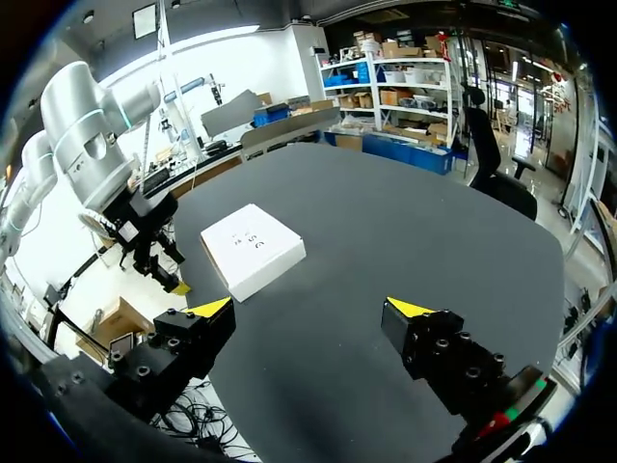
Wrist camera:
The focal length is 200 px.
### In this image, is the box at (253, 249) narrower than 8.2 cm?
No

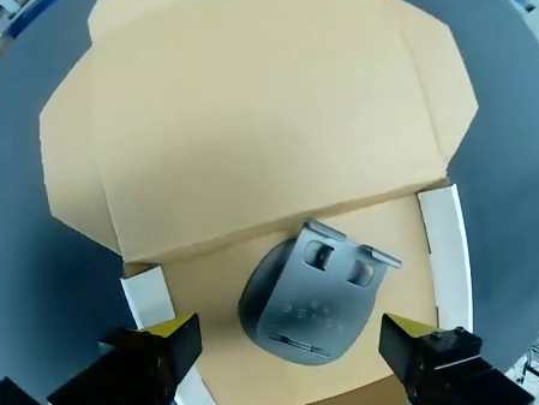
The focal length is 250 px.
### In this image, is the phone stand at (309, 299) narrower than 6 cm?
No

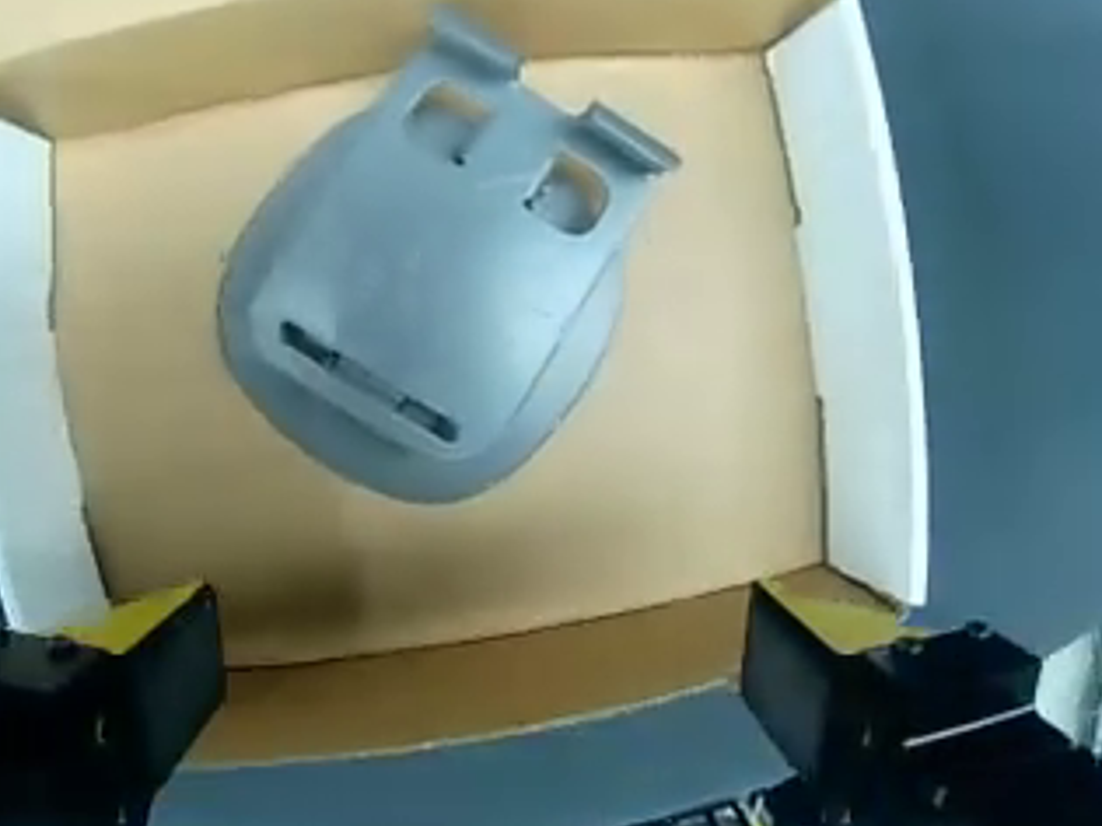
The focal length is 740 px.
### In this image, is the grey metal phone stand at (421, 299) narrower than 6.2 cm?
No

